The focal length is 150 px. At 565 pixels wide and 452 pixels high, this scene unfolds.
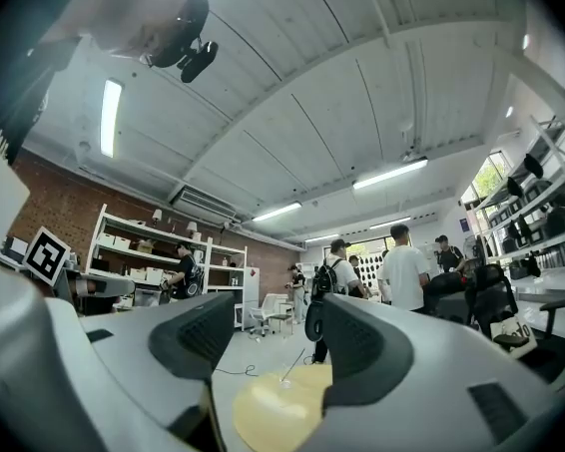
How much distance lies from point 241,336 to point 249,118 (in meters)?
3.867

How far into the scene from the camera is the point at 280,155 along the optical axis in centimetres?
219.1

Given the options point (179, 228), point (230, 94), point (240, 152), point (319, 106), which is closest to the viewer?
point (230, 94)

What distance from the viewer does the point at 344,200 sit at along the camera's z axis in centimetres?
347.5

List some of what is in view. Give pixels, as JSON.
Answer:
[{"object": "table", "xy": [271, 410]}]

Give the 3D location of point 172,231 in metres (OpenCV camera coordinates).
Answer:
(-2.193, 0.139, 2.586)

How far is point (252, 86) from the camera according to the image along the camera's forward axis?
3.940 ft

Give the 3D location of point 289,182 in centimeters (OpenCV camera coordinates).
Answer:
(14.9, -85.9, 285.8)

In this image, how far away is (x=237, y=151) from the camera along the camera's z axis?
2.078 meters

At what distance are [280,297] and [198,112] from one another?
4114 mm

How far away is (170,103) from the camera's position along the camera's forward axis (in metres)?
1.201

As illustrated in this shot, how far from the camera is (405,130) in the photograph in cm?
130.1

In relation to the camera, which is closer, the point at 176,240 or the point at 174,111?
the point at 174,111

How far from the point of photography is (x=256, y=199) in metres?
3.442

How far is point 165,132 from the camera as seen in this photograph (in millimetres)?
1568

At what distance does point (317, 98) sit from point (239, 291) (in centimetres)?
403.1

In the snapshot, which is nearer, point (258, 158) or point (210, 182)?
point (258, 158)

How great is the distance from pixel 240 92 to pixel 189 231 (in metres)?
2.766
